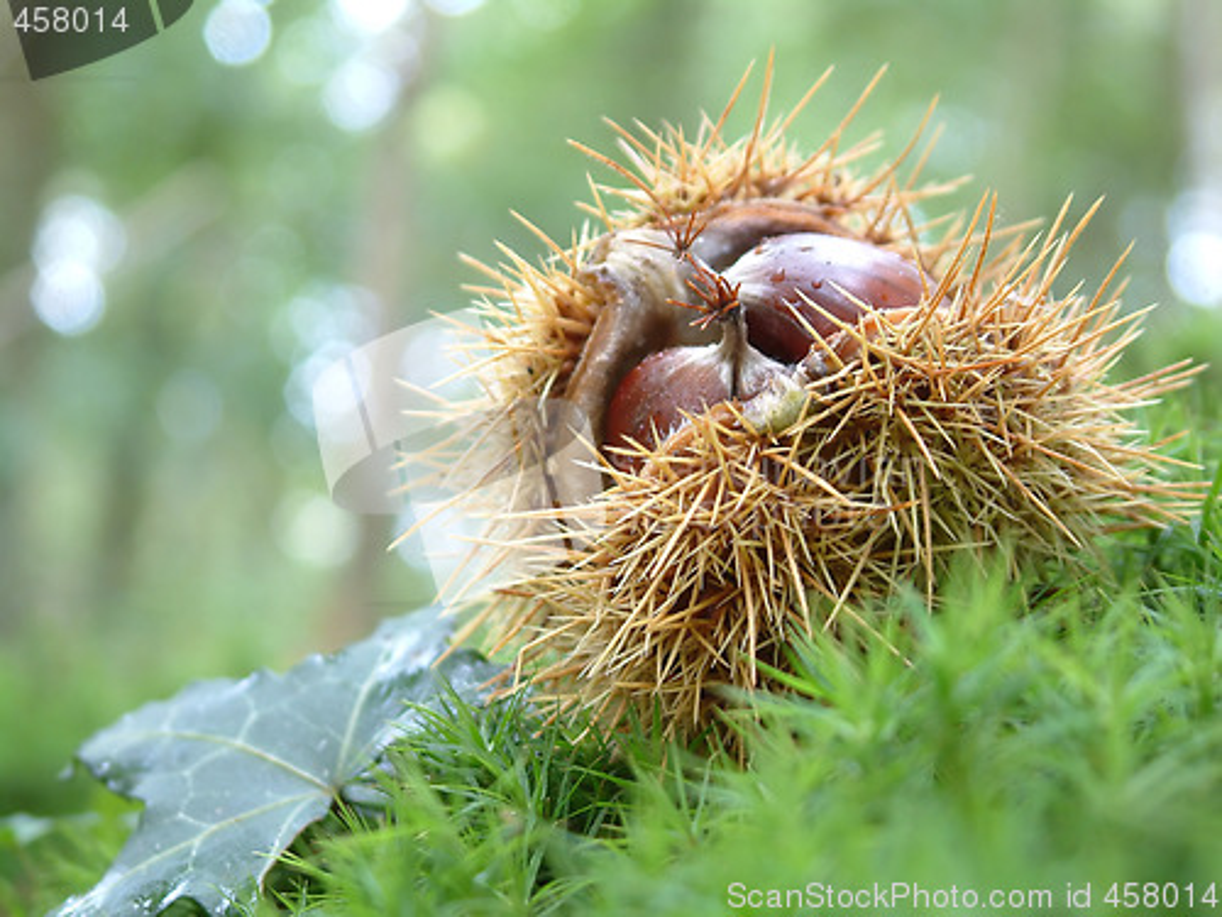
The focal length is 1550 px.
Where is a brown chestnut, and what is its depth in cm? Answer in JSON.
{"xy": [817, 287], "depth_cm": 17.0}
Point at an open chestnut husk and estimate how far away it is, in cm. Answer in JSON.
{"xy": [795, 416], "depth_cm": 15.9}
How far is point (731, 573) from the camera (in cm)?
15.9
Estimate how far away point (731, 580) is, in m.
0.160
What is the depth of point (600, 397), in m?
0.176
